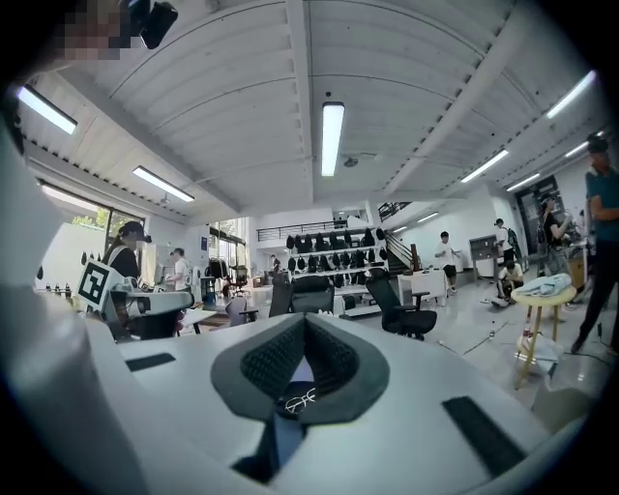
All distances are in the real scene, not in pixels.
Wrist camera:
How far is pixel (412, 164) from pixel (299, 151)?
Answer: Somewhere around 2.1 m.
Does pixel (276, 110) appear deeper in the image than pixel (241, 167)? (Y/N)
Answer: N
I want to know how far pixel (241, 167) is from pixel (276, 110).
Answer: ~1.2 m
